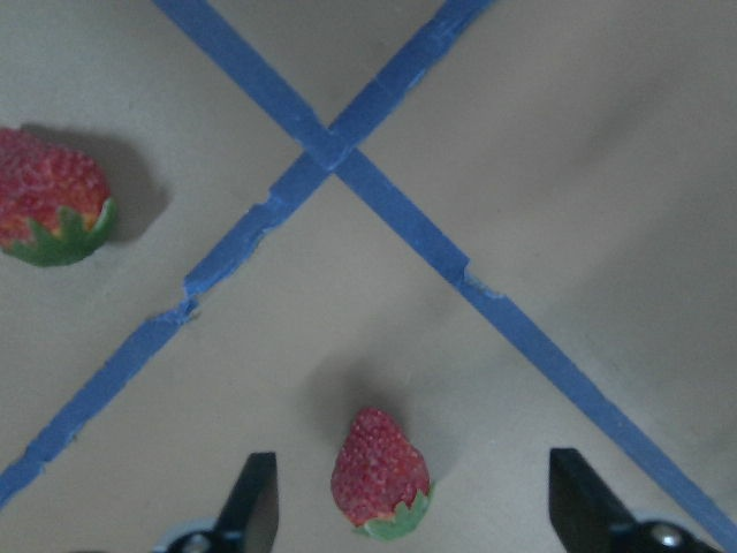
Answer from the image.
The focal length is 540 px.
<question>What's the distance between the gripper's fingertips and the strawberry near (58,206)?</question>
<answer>12.0 centimetres</answer>
